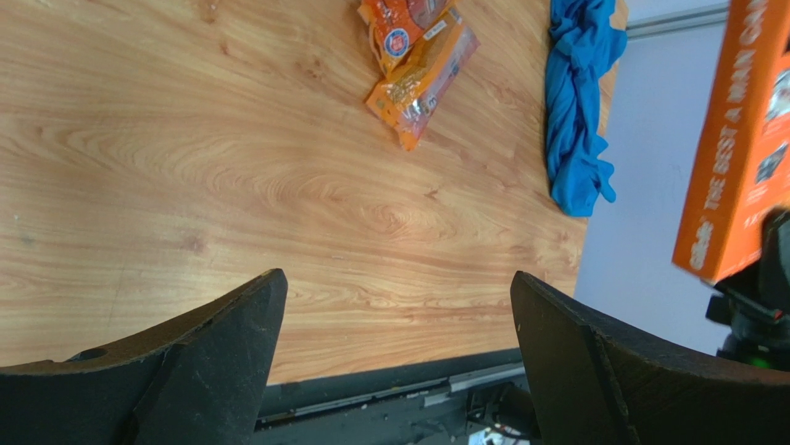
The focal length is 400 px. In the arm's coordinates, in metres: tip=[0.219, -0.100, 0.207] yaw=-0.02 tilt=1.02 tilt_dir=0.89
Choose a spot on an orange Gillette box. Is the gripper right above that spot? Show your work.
Orange Gillette box: at (739, 186)
Going straight down, the gripper lands at: (204, 222)
Offset right in the picture: about 0.158 m
Offset up in the picture: about 0.034 m
Picture right, in the arm's axes = (cos(yaw), sin(yaw)) = (cos(-0.02), sin(-0.02)) = (1.000, -0.020)
Picture up, in the arm's axes = (-sin(yaw), cos(yaw)) = (0.020, 1.000)
Move = offset right * picture right + offset up * picture up = 0.158 * (1.000, -0.020) + 0.034 * (0.020, 1.000) = (0.159, 0.031) m
New position = tip + move = (0.219, -0.100) + (0.159, 0.031) = (0.378, -0.069) m
Distance to move = sqrt(0.159^2 + 0.031^2) = 0.162 m
Lined up (within 0.02 m)? 0.162 >= 0.02, so no
